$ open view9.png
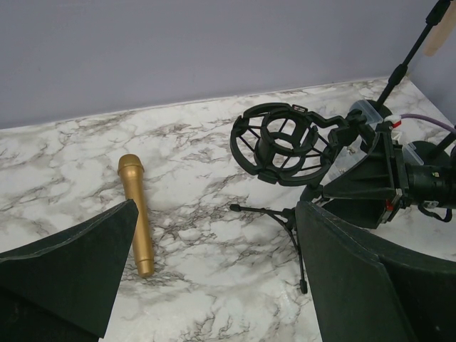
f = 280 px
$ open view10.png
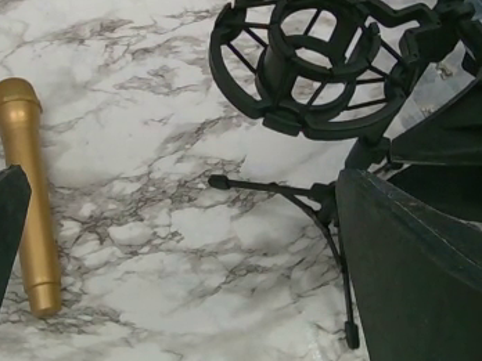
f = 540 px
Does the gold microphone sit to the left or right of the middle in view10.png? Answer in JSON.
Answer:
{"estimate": "left"}
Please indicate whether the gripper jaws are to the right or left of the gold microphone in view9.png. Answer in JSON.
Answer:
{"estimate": "right"}
